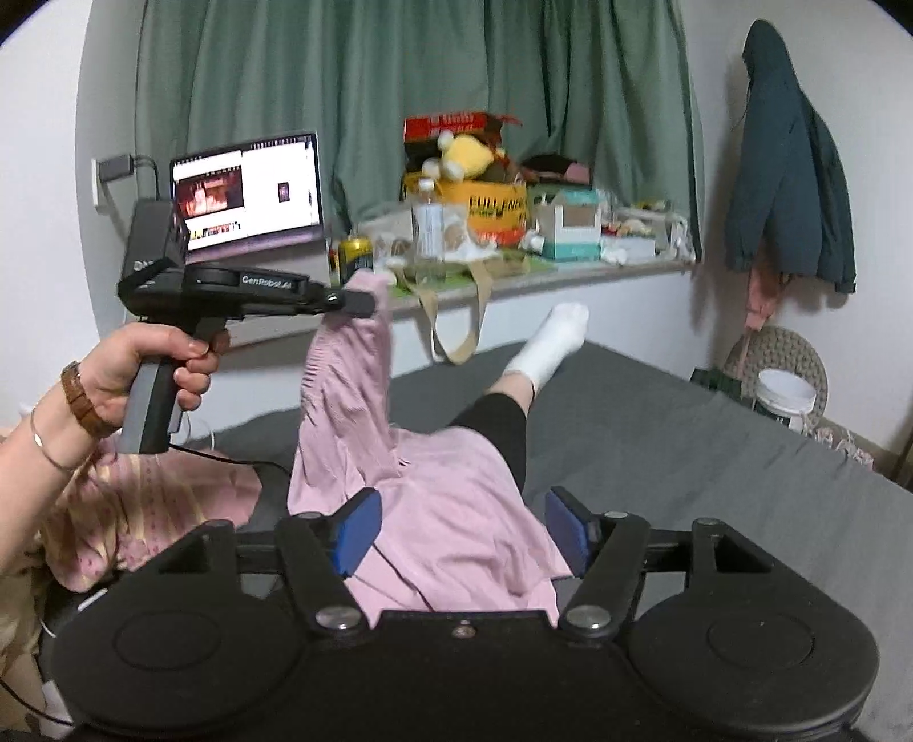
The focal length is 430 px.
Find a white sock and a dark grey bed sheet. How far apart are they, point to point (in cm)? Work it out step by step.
White sock: at (559, 336), depth ≈ 72.2 cm
Dark grey bed sheet: at (635, 439), depth ≈ 60.8 cm
Gap in the image plane ≈ 19.3 cm
Depth gap = 72.2 − 60.8 = 11.4 cm
Total distance = √(gap in the image plane² + depth gap²) = √(19.3² + 11.4²) = 22.4 cm
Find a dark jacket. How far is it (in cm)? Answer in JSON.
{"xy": [791, 197], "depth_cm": 91.7}
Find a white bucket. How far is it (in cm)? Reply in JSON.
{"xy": [784, 395], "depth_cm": 113.7}
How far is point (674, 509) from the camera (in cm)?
47.0
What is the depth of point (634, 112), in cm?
116.8
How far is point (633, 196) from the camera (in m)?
1.34
